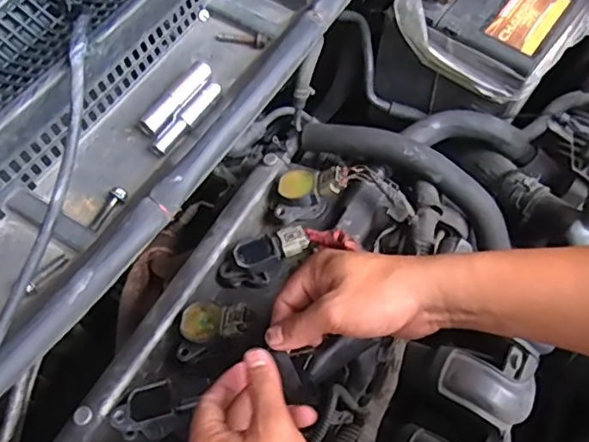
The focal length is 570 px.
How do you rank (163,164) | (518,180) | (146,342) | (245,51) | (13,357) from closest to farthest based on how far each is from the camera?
(13,357) < (163,164) < (245,51) < (146,342) < (518,180)

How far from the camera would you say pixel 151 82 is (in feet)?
1.374

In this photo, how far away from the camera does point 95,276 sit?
1.038ft

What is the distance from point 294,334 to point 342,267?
0.059 meters

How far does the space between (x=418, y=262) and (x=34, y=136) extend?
261 millimetres

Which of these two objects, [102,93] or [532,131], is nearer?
[102,93]

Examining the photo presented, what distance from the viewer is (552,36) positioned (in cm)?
60.0

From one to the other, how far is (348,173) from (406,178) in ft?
0.225

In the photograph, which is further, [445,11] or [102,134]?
[445,11]

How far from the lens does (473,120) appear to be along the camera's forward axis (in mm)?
618

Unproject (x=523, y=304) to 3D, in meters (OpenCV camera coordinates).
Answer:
(0.143, 0.052, 0.358)

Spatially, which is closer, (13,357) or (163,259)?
(13,357)

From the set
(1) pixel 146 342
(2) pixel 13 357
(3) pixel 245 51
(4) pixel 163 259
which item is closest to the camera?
(2) pixel 13 357

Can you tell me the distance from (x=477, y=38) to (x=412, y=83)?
10.6 cm

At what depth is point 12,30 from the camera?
0.390 m

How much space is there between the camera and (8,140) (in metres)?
0.341

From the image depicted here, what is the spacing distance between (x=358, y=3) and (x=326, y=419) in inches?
19.55

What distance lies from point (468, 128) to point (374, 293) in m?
0.319

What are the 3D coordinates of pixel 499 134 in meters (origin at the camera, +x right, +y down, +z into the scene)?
(0.220, -0.092, 0.621)

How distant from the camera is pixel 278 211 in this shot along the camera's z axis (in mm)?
578

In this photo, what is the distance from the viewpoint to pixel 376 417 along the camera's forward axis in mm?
471

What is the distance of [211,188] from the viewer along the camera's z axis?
867 millimetres

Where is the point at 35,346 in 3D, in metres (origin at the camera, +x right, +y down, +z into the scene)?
(-0.139, 0.068, 0.302)
